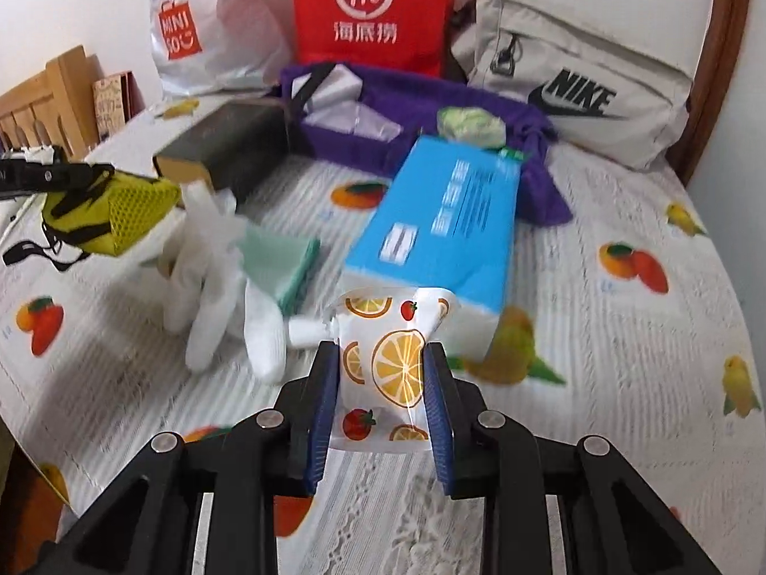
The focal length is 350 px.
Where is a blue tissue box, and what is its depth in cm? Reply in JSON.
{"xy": [441, 228], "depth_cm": 20.0}
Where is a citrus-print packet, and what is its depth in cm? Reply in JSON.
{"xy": [384, 329], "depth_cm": 12.7}
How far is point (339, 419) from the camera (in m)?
0.113
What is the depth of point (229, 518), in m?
0.045
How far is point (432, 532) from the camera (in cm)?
13.8
